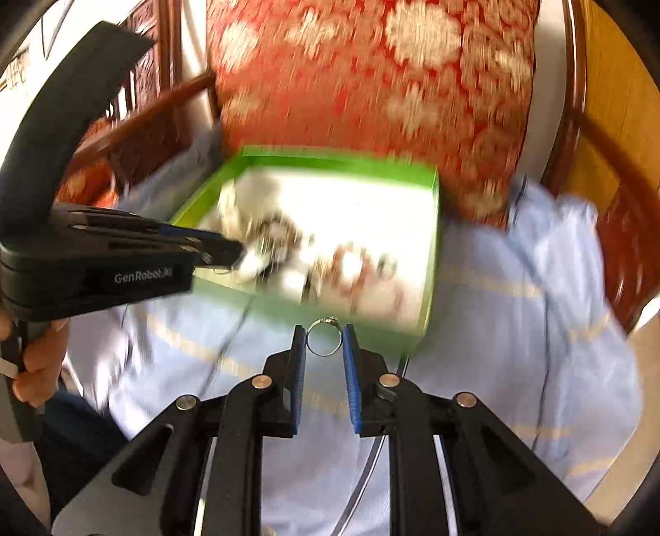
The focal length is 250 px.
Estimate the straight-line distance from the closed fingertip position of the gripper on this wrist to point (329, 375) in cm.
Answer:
10.3

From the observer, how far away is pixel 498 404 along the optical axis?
0.544 ft

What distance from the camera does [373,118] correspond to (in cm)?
23.9

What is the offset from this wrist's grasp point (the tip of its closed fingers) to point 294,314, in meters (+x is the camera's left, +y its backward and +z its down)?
(0.027, -0.077, 0.002)

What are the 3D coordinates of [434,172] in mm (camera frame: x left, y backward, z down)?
(-126, -260, -111)

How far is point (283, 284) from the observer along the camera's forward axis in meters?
0.27

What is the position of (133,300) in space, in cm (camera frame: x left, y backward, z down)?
(7.5, -7.7, 1.2)

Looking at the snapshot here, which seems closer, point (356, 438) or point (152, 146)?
point (356, 438)

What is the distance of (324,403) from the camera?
198 millimetres

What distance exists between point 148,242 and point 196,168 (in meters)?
0.34

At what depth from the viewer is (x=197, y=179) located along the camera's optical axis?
364mm

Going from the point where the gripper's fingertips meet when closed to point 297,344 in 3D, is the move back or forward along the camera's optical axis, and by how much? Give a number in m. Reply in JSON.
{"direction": "back", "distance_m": 0.027}

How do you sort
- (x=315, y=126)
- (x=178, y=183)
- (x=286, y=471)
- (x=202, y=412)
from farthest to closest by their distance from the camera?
(x=178, y=183) > (x=315, y=126) > (x=286, y=471) > (x=202, y=412)

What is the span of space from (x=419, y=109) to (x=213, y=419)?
0.937 ft

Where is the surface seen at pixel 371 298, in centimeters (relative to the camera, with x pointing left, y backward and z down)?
(-4.6, -25.1, 3.0)

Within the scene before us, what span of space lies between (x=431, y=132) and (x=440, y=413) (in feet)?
0.85

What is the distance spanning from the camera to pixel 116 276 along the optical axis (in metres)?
0.07

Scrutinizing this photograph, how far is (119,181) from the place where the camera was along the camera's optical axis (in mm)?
262

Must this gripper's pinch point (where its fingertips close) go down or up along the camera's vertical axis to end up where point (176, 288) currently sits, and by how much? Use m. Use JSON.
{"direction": "up", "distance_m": 0.028}

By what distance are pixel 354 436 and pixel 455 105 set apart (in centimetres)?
32.0

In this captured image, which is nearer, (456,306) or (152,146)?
(456,306)

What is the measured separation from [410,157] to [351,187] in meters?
0.10

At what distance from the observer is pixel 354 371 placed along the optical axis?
0.280 ft

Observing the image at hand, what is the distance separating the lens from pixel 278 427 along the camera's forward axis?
64 mm

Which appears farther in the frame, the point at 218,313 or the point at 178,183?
the point at 178,183

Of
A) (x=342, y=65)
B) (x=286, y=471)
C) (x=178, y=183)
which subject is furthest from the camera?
(x=178, y=183)

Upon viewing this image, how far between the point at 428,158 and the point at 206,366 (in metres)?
0.33
